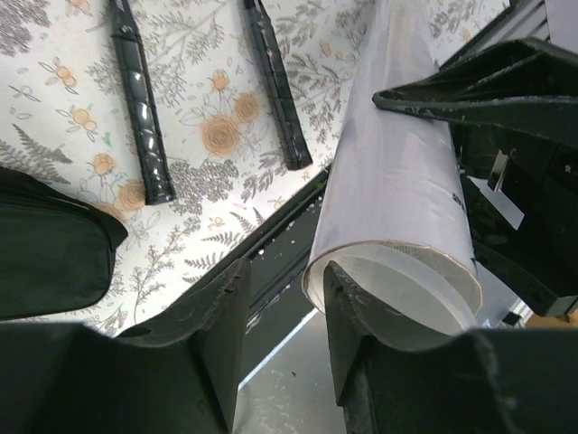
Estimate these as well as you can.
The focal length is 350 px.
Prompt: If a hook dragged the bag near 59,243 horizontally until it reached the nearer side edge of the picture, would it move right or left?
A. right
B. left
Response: B

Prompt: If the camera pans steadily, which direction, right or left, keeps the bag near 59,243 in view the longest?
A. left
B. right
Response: A

